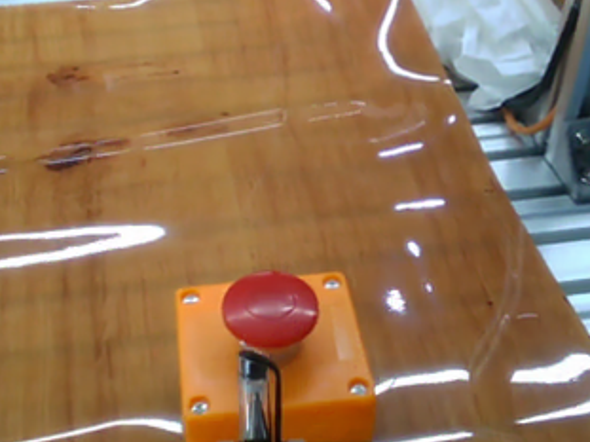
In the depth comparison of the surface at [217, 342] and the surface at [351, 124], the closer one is the surface at [217, 342].
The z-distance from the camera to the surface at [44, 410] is 409 millimeters.
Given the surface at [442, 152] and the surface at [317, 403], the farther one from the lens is the surface at [442, 152].
